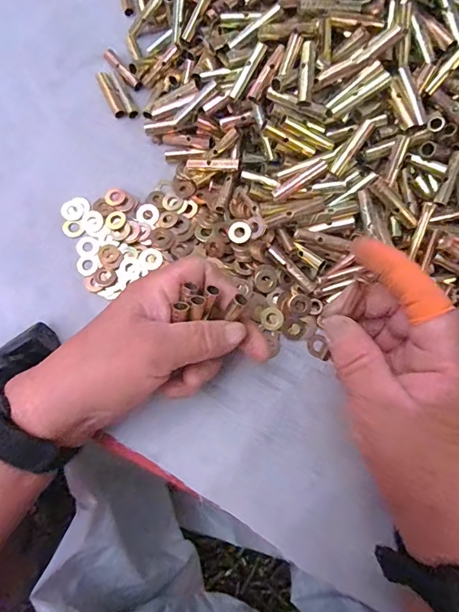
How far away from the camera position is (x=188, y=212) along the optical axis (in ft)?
1.075

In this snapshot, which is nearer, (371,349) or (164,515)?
(371,349)

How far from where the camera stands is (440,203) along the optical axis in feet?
0.965

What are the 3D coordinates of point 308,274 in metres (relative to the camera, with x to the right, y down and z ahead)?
(0.060, -0.024, 0.322)

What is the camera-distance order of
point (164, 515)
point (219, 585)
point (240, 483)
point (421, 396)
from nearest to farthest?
point (421, 396)
point (240, 483)
point (164, 515)
point (219, 585)

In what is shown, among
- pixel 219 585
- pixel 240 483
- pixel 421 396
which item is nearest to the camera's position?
pixel 421 396

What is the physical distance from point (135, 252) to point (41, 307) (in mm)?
78

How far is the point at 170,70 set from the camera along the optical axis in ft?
1.137

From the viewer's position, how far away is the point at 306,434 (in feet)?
0.968

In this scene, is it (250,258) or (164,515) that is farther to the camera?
(164,515)

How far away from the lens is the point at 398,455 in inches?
8.04

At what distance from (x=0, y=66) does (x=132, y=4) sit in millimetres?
132

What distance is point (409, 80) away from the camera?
295mm

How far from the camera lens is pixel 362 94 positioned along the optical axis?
29.1 centimetres

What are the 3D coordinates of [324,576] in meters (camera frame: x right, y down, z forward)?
(0.060, 0.171, 0.280)

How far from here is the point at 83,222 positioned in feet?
1.074

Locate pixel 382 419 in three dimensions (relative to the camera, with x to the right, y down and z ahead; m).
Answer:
(0.073, 0.054, 0.209)

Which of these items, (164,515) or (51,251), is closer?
(51,251)

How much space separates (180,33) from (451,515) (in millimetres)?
377

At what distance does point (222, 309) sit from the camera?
267 mm

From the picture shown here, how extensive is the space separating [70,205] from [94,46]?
16.1 cm

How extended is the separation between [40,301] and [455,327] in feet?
0.859

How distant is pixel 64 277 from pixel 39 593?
0.236 meters
